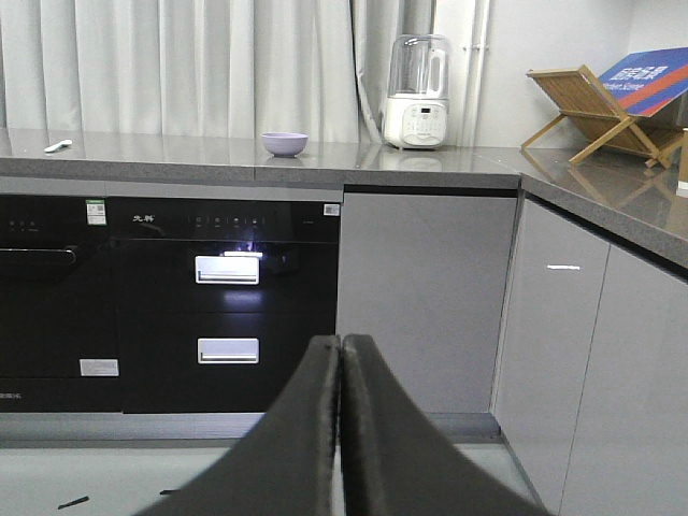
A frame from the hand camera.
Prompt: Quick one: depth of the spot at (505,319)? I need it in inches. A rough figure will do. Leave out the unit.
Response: 59

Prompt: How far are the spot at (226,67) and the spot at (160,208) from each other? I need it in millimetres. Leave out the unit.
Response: 741

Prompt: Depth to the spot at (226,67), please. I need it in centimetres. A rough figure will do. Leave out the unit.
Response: 188

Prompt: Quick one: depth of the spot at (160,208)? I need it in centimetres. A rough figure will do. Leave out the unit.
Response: 136

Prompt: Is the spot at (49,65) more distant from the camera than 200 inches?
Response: No.

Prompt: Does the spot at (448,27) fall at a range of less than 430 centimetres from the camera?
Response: Yes.

